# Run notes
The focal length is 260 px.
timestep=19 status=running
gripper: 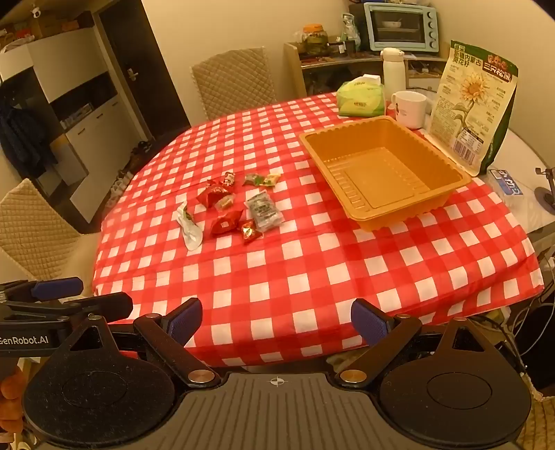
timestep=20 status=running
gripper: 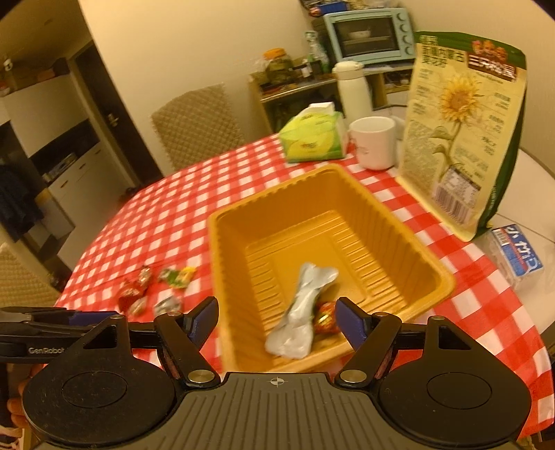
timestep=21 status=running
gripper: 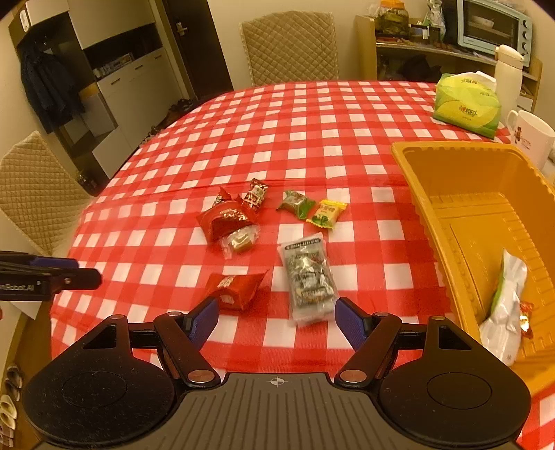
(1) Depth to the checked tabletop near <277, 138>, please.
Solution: Along the camera's viewing axis, the checked tabletop near <277, 138> is 424 mm out.
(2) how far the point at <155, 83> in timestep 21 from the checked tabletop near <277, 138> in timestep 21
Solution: Between the point at <155, 83> in timestep 21 and the checked tabletop near <277, 138> in timestep 21, the distance is 2715 mm.
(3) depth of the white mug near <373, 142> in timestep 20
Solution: Relative to the camera, the white mug near <373, 142> in timestep 20 sits at a depth of 407 mm.
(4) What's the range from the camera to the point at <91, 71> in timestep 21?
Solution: In camera coordinates, the point at <91, 71> in timestep 21 has a depth of 1405 mm.
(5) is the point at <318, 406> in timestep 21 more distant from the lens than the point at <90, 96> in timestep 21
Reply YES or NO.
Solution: NO
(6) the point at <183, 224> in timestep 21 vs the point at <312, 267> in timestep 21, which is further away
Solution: Between the point at <312, 267> in timestep 21 and the point at <183, 224> in timestep 21, the one that lies farther from the camera is the point at <183, 224> in timestep 21.
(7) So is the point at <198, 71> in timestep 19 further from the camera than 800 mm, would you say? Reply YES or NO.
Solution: YES
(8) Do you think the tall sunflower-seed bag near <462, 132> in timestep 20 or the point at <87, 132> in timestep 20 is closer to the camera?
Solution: Comparing the tall sunflower-seed bag near <462, 132> in timestep 20 and the point at <87, 132> in timestep 20, the smaller distance from the camera belongs to the tall sunflower-seed bag near <462, 132> in timestep 20.
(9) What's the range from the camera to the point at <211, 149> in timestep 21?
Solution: The camera depth at the point at <211, 149> in timestep 21 is 449 mm.
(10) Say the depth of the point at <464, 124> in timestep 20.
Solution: Seen from the camera, the point at <464, 124> in timestep 20 lies at a depth of 237 mm.
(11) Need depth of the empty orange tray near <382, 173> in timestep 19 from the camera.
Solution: From where the picture was taken, the empty orange tray near <382, 173> in timestep 19 is about 461 mm away.
